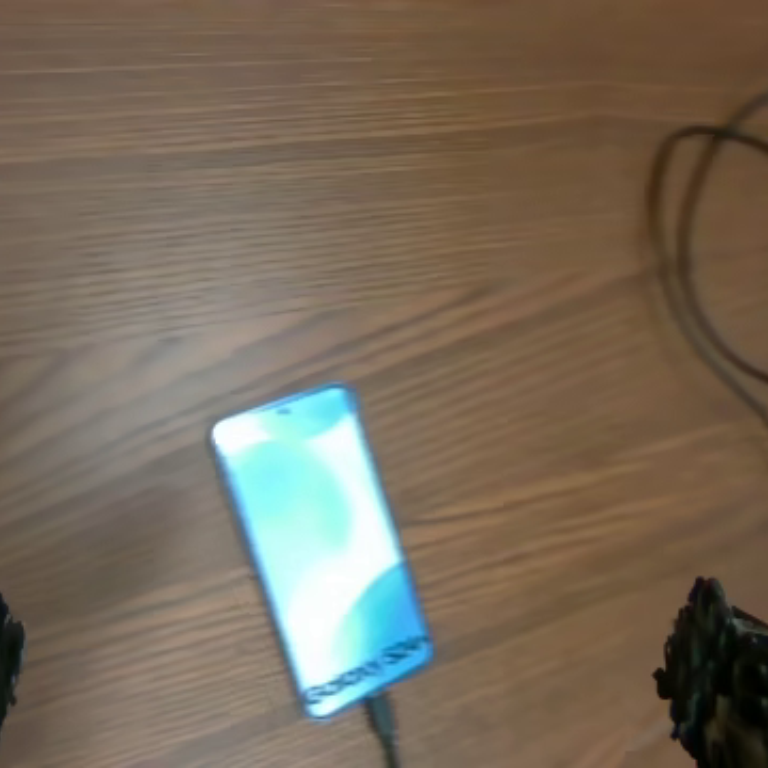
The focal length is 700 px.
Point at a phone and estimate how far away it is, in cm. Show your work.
Location: (293, 451)
Opposite edges: (278, 402), (374, 691)
Size in the image = √((374 − 278)² + (691 − 402)²) = 305 px
Real size ≈ 15.7 cm
Depth = focal length × real size / size in the image = 700 × 15.7 / 305 = 36.0 cm
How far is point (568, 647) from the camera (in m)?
0.416
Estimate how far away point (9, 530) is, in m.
0.308
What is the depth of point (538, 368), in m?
0.425
